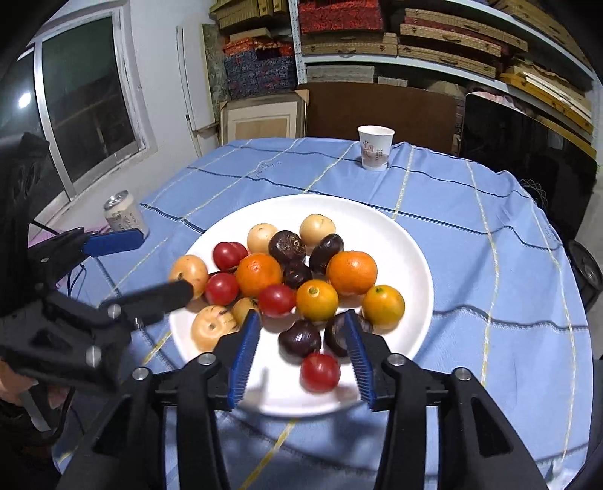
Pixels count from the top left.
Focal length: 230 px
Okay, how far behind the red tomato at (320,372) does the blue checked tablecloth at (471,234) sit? 133 millimetres
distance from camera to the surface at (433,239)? 279 millimetres
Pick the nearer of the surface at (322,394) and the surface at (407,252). The surface at (322,394)
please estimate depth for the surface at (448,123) 873 millimetres
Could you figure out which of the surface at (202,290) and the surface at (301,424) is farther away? The surface at (202,290)
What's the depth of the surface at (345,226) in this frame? 283 millimetres
